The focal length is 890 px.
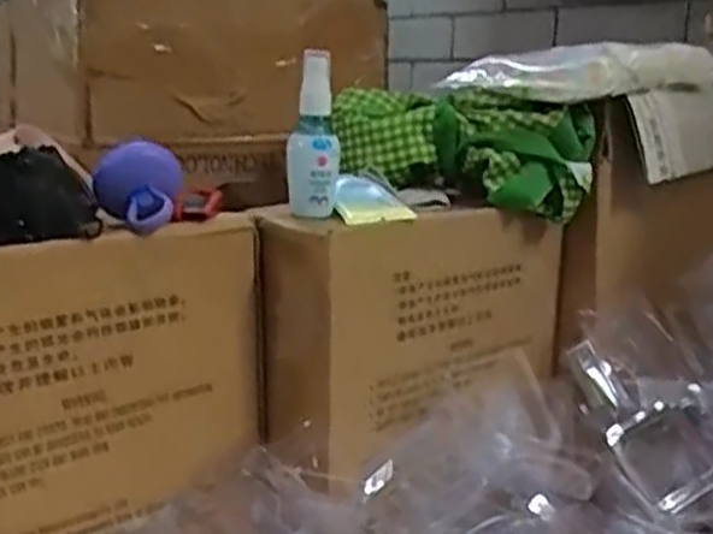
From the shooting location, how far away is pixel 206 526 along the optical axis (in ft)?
2.10

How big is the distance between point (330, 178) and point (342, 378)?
150mm

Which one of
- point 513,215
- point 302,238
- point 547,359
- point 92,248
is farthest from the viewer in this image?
point 547,359

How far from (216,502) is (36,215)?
9.41 inches

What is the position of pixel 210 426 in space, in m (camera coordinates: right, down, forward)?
(-0.105, 0.115, 0.641)

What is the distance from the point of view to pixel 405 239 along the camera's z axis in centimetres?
67.0

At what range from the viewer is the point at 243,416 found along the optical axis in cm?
65.6

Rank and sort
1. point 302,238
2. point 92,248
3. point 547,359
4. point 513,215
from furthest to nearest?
1. point 547,359
2. point 513,215
3. point 302,238
4. point 92,248

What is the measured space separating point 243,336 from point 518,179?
0.26m

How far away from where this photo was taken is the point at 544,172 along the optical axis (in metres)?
0.74

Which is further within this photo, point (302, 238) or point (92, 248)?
point (302, 238)

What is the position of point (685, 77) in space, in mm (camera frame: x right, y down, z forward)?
(294, -169, 797)

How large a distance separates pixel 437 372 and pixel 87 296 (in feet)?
0.94

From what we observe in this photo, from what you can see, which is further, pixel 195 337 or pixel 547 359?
pixel 547 359

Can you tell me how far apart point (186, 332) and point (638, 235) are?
0.44 m

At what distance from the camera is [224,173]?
882 mm

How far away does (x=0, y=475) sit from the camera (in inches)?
21.48

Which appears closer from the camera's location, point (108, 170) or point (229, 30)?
point (108, 170)

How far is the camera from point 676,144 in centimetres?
79.0

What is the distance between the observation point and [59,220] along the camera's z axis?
587 mm

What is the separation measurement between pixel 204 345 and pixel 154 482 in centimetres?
10.0

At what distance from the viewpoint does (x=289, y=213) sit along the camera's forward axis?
688mm

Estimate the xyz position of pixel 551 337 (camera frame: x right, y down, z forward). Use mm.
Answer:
(178, 65, 818)
